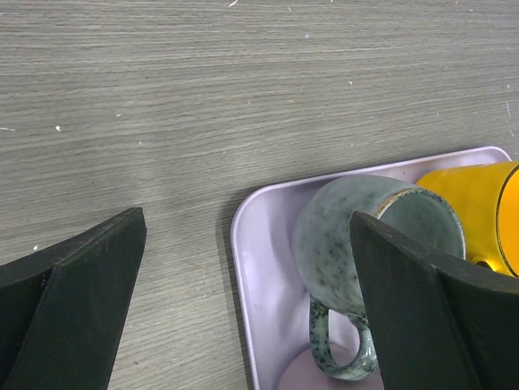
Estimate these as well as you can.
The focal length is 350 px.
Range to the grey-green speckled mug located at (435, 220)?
Roughly 222 mm
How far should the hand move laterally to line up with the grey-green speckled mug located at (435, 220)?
Right 119 mm
